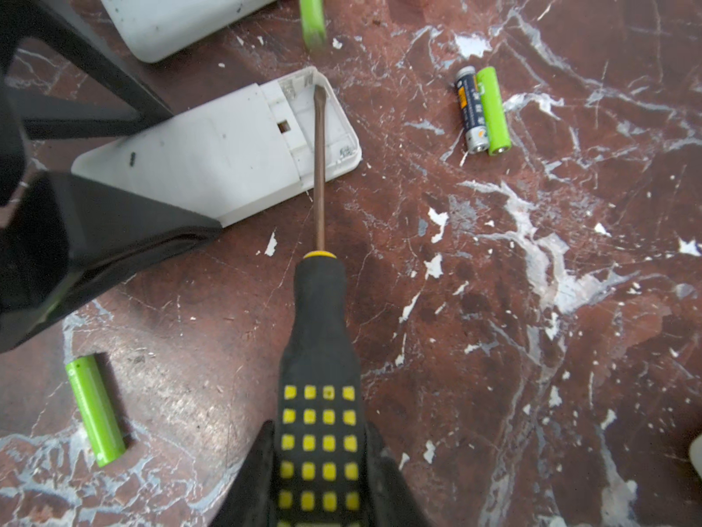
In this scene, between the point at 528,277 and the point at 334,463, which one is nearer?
the point at 334,463

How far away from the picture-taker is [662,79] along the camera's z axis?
20.0 centimetres

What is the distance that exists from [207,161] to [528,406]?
0.187 m

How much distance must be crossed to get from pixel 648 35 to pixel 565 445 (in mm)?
228

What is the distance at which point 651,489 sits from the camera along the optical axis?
0.527ft

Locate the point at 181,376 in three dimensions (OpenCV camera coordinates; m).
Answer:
(-0.079, 0.049, 0.128)

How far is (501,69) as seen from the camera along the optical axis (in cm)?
18.3

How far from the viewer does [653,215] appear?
0.185 meters

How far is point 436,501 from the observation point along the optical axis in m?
0.141

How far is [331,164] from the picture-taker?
145 mm

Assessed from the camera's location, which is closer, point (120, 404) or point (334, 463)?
point (334, 463)

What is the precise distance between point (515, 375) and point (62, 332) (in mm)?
217

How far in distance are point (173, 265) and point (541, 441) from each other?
0.638ft

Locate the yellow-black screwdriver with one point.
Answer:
[317, 328]

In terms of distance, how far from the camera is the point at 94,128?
11.3 cm

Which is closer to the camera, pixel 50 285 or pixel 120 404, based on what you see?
pixel 50 285

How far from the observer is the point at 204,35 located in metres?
0.149

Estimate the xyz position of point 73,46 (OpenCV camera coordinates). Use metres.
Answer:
(-0.089, -0.066, 0.086)
